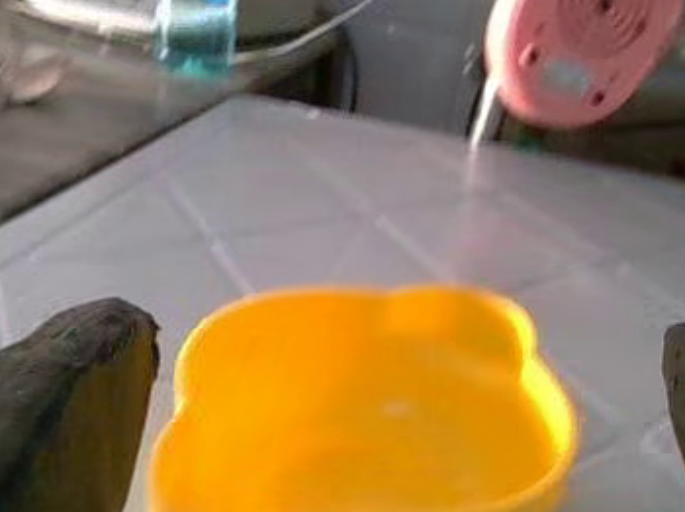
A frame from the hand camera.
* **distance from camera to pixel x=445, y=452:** 25.3 cm
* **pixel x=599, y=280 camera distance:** 43.9 cm
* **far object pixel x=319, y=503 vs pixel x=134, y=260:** pixel x=134, y=260
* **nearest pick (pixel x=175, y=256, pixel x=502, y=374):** pixel x=502, y=374
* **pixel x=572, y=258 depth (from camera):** 46.0 cm
